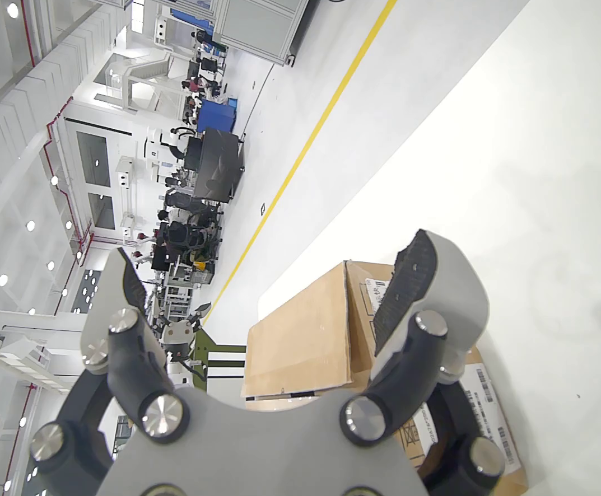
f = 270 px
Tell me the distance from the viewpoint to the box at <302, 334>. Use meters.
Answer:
Looks like 0.35 m.
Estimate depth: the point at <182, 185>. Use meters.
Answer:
Its depth is about 4.26 m.
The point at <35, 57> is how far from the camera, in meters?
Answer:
Around 3.91 m.
